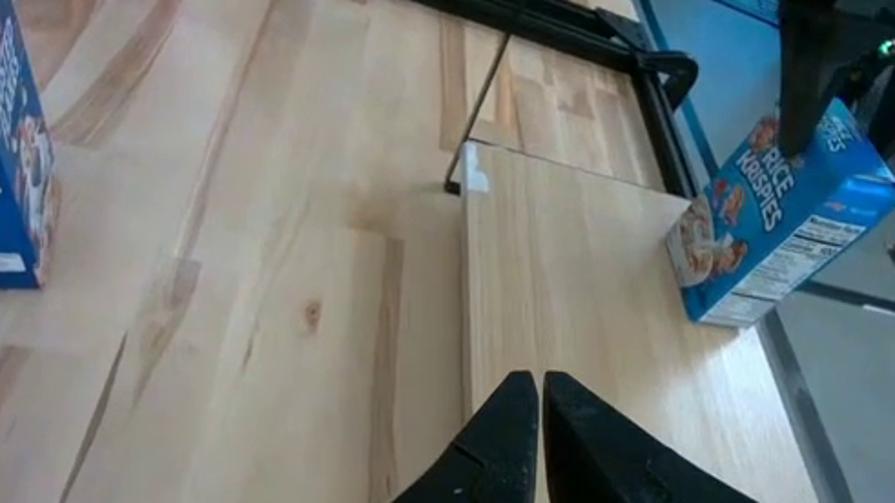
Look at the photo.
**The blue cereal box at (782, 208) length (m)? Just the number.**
0.126

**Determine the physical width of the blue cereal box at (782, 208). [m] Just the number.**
0.077

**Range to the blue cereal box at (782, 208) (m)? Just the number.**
0.302

